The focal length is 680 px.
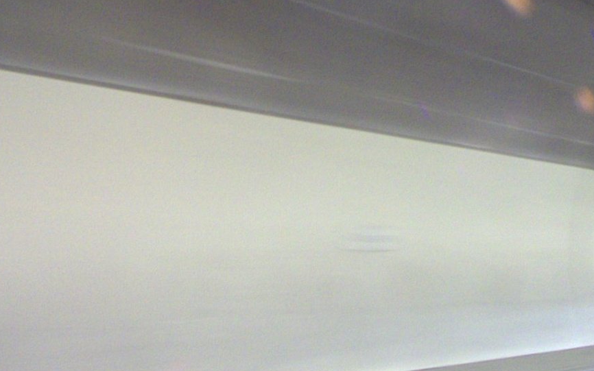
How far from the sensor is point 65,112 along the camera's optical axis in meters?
6.54

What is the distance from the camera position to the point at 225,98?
7388mm

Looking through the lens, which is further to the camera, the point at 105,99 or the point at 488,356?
the point at 488,356

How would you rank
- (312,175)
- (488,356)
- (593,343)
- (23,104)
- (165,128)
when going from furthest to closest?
1. (593,343)
2. (488,356)
3. (312,175)
4. (165,128)
5. (23,104)

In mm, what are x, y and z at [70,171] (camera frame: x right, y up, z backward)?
(-2107, 107, -6642)

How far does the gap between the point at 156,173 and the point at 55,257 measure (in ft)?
4.12

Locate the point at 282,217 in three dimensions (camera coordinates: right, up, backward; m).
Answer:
(-0.16, -0.36, -7.98)

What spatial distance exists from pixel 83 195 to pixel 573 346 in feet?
26.8

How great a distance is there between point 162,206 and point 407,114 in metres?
3.41

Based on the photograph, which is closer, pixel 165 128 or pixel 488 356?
pixel 165 128

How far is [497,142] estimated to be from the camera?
991 cm

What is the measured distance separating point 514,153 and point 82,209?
6441mm

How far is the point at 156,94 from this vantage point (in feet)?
22.8

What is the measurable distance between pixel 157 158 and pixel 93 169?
64 centimetres

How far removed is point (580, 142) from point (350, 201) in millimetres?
4815

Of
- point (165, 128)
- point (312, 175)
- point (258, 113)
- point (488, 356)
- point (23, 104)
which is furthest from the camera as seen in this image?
point (488, 356)

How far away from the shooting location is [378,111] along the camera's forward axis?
28.1 ft

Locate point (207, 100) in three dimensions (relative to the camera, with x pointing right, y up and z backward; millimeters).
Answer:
(-908, 831, -7246)

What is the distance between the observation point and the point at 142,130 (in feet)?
22.8

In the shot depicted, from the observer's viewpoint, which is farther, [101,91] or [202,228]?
[202,228]

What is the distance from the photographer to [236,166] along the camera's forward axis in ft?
25.0

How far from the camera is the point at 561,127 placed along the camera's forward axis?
35.0 feet

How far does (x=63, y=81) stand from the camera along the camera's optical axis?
6461 millimetres
